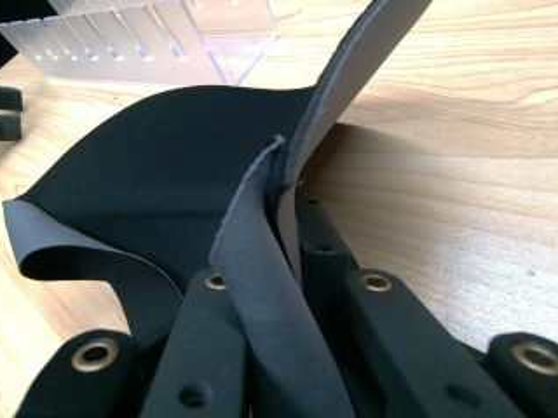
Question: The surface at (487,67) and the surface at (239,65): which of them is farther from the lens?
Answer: the surface at (239,65)

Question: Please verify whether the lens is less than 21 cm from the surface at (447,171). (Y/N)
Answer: Y

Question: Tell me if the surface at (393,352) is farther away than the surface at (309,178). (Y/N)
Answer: N

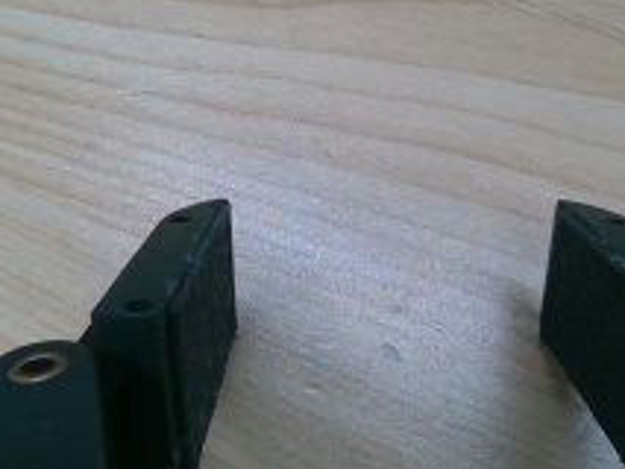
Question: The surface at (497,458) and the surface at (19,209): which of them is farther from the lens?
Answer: the surface at (19,209)

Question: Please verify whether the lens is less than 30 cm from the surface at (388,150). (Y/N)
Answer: Y

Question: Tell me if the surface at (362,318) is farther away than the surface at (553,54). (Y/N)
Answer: N

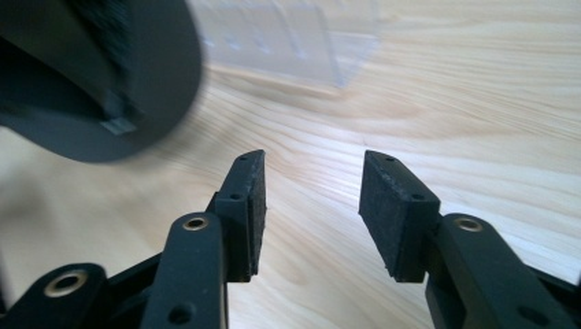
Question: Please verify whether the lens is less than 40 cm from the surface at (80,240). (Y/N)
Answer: Y

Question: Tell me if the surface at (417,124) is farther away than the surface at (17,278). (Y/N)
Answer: N

